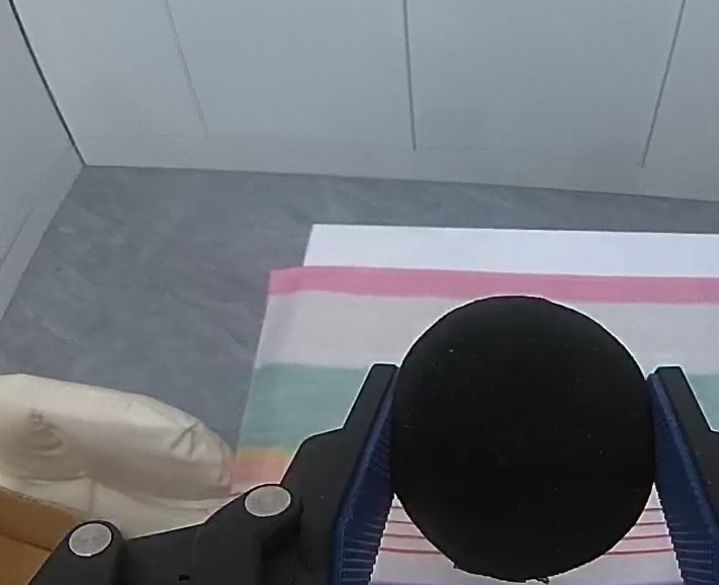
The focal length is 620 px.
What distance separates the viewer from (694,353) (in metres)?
0.529

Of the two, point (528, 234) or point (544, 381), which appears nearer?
point (544, 381)

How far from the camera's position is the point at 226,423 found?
1076 millimetres

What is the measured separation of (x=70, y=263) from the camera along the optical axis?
4.416 feet

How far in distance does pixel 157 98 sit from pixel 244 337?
1.846 feet

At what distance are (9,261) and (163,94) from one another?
533 millimetres

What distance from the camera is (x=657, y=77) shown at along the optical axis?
967mm

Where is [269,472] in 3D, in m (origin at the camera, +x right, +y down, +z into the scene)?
(-0.085, 0.158, 0.535)

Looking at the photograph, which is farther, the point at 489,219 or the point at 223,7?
the point at 489,219

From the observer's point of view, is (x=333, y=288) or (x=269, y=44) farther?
(x=269, y=44)

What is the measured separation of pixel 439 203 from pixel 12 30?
105.9 cm

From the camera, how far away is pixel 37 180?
1.364m

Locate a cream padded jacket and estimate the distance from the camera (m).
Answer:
[52,434], 0.528 m

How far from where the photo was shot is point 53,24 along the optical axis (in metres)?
1.169

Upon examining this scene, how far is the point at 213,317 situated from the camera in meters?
1.203

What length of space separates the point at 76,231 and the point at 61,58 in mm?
401

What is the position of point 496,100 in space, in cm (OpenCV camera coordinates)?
(24.8, -35.8, 110.3)

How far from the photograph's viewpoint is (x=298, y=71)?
114.6 cm
